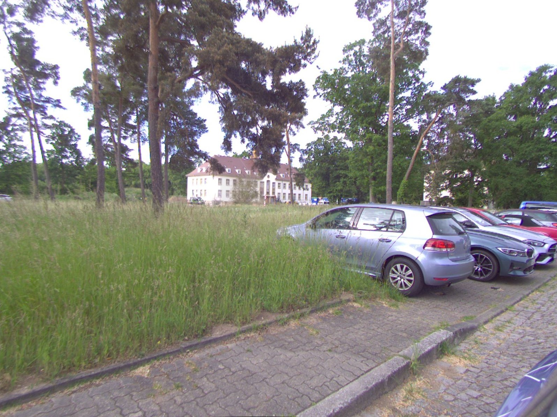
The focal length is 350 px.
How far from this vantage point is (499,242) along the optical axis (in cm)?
727

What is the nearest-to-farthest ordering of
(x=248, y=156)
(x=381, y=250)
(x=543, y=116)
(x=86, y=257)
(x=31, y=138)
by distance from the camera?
(x=86, y=257) < (x=381, y=250) < (x=248, y=156) < (x=31, y=138) < (x=543, y=116)

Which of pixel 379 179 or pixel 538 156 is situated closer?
pixel 379 179

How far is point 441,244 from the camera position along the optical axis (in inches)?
224

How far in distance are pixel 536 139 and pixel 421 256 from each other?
242 feet

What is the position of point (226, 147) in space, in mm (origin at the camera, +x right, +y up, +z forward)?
(-2170, 2411, 14129)

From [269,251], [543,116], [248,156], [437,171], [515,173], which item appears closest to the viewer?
[269,251]

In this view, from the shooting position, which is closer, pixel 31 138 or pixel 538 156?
pixel 31 138

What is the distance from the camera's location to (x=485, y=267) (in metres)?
7.42

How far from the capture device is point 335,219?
570cm

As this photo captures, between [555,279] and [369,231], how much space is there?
5081 millimetres

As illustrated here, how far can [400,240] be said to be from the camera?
19.3ft

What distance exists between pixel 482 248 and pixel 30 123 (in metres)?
53.2

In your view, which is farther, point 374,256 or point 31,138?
point 31,138

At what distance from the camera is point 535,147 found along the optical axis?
6212 centimetres

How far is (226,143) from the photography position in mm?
14020

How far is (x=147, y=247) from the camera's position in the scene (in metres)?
4.42

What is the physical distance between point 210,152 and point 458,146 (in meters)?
48.7

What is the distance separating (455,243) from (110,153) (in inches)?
2177

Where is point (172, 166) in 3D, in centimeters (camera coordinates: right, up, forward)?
(-1596, 603, 5074)

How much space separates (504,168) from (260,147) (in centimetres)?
6137

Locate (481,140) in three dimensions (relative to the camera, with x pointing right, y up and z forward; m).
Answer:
(34.15, 11.09, 60.33)

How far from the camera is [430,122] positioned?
52.7m
